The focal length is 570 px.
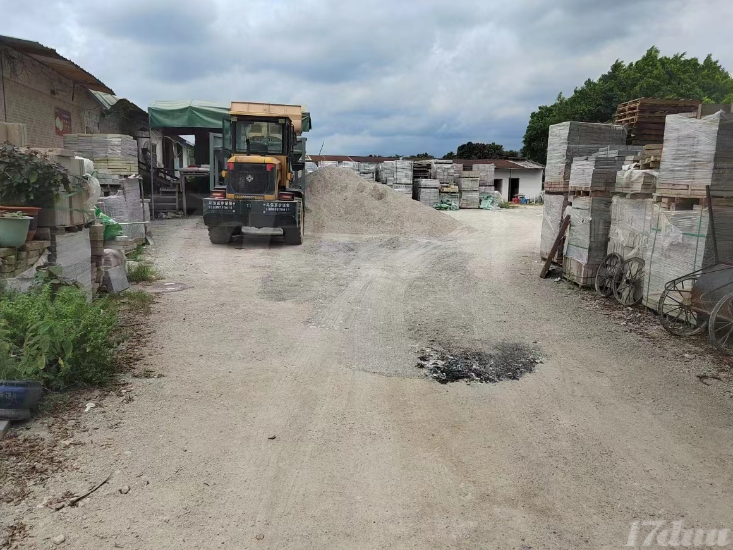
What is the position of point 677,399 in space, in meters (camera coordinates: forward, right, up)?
(5.17, 2.89, -1.16)

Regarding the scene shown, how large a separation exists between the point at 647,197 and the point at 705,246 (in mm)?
1829

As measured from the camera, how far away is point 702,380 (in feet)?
18.5

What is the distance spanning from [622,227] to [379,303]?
13.6ft

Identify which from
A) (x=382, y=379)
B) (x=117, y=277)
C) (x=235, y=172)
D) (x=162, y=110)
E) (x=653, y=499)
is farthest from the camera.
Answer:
(x=162, y=110)

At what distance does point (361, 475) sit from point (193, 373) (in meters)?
2.50

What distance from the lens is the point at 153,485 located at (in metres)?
3.65

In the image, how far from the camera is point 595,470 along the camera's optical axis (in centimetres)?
391

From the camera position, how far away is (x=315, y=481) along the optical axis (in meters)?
3.73

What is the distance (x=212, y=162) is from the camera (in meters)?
15.3

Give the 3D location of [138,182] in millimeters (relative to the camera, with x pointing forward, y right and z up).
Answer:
(14212, -5643, 2295)

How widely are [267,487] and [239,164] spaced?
11.7 m

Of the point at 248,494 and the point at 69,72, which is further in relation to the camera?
the point at 69,72

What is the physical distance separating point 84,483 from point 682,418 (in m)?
4.64

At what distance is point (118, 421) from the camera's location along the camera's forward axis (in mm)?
4545

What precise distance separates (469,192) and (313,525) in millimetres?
30637

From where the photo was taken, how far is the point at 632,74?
4076cm

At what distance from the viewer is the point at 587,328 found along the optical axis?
302 inches

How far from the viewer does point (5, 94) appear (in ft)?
39.7

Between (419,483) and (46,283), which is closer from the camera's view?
(419,483)

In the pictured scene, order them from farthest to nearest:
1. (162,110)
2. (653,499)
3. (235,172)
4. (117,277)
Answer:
(162,110) > (235,172) > (117,277) > (653,499)

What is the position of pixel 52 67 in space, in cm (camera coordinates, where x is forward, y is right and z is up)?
(1396, -759, 503)

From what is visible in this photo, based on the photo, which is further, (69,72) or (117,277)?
(69,72)
